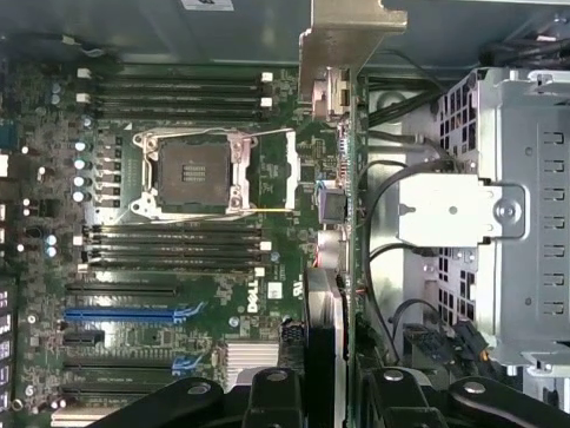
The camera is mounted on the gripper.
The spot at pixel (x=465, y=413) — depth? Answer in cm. It's roughly 9.5 centimeters from the lens.
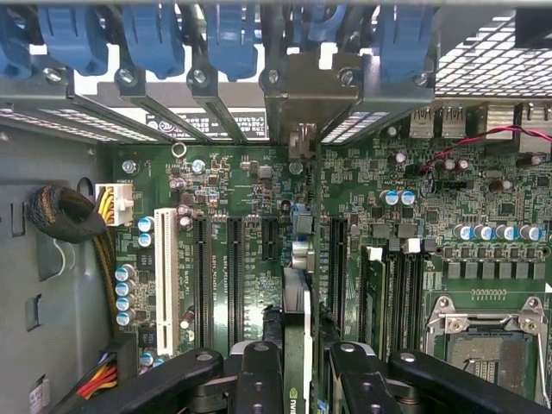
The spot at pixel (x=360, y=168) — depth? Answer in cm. It's roughly 20.3 centimeters from the lens.
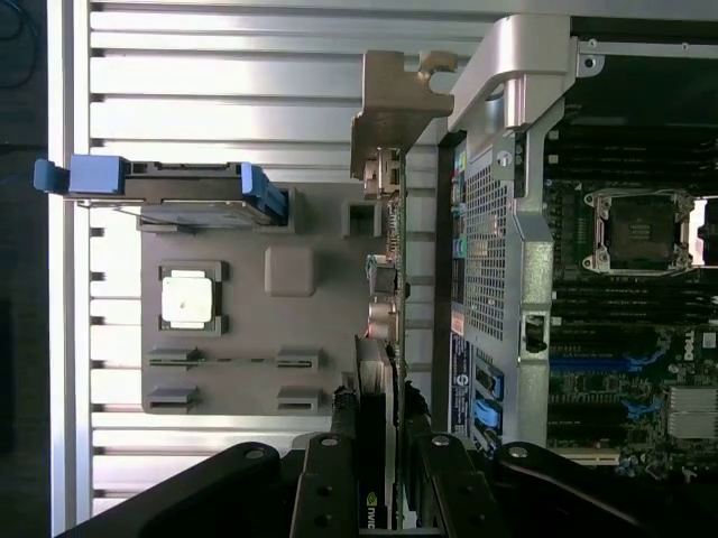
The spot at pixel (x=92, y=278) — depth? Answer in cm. It's roughly 39.8 centimeters from the lens.
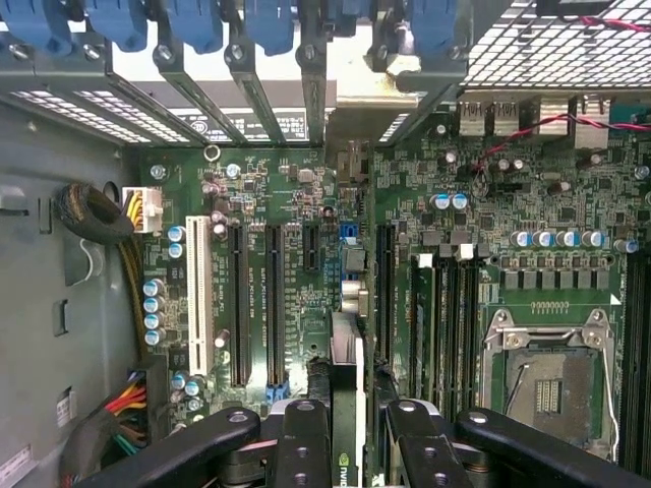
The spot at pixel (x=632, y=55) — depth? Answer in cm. It's roughly 14.8 centimeters from the lens.
